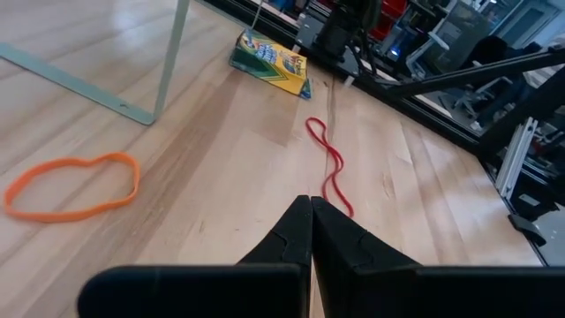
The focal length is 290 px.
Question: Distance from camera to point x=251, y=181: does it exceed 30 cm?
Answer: no

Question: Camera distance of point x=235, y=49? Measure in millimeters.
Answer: 353 mm

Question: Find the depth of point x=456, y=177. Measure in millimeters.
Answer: 445 mm

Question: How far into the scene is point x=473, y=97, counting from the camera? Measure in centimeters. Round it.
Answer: 299 cm

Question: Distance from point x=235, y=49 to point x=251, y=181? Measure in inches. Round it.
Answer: 8 in

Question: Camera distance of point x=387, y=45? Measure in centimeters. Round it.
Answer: 343 cm

